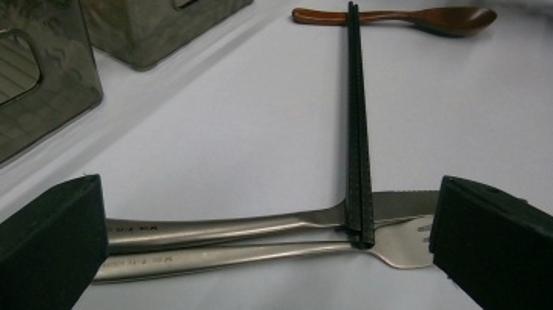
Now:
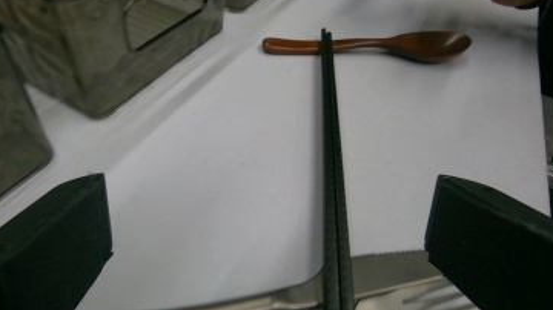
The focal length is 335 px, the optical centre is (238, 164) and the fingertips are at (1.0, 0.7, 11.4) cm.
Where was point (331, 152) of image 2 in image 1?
[356, 109]
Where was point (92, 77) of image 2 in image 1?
[140, 33]
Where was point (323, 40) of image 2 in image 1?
[350, 11]
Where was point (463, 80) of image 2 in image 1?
[486, 53]
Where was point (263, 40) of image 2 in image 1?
[292, 11]
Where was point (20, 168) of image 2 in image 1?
[76, 105]
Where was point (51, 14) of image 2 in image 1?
out of view
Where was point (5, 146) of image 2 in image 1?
[64, 85]
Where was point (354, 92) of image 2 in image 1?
[378, 59]
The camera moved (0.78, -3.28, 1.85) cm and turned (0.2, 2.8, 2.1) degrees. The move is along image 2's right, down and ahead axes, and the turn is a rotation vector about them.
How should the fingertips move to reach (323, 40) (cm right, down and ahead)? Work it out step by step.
Same point in image 1: (350, 11)
Lens distortion: small
Corrected for the turn = (350, 11) rotated by (-0.2, -2.8, -2.1) degrees = (326, 11)
Disparity in y = 11 - 40 = -29 px
Pixels from centre = 11 - 164 = -153 px
Depth = (focal length × move down - pixels from centre × move ahead) / disparity = (335 × (-3.28) - (-153) × 1.85) / (-29) = (-1098.8 - (-283.05)) / (-29) = -815.75 / (-29) = 28.1 cm
Right of the camera = (x - centre x) × depth / focal length = (323 - 238) × 28.1 / 335 = 7.1 cm
Down from the camera = (y - centre y) × depth / focal length = (40 - 164) × 28.1 / 335 = -10.4 cm
Offset = (right, down, depth) - fingertips = (7.1, -10.4, 28.1) - (1.0, 0.7, 11.4) = (6.1, -11.1, 16.7) cm
Would the fingertips close on that exact spot? no
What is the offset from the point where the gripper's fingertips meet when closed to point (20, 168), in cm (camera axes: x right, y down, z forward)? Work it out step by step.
Same point in image 1: (76, 105)
Lens distortion: small
Corrected for the turn = (76, 105) rotated by (-0.2, -2.8, -2.1) degrees = (53, 111)
Disparity in y = 111 - 168 = -57 px
Pixels from centre = 111 - 164 = -53 px
Depth = (focal length × move down - pixels from centre × move ahead) / disparity = (335 × (-3.28) - (-53) × 1.85) / (-57) = (-1098.8 - (-98.05)) / (-57) = -1000.75 / (-57) = 17.6 cm
Right of the camera = (x - centre x) × depth / focal length = (20 - 238) × 17.6 / 335 = -11.5 cm
Down from the camera = (y - centre y) × depth / focal length = (168 - 164) × 17.6 / 335 = 0.2 cm
Offset = (right, down, depth) - fingertips = (-11.5, 0.2, 17.6) - (1.0, 0.7, 11.4) = (-12.5, -0.5, 6.2) cm
Would the fingertips close on that exact spot? no
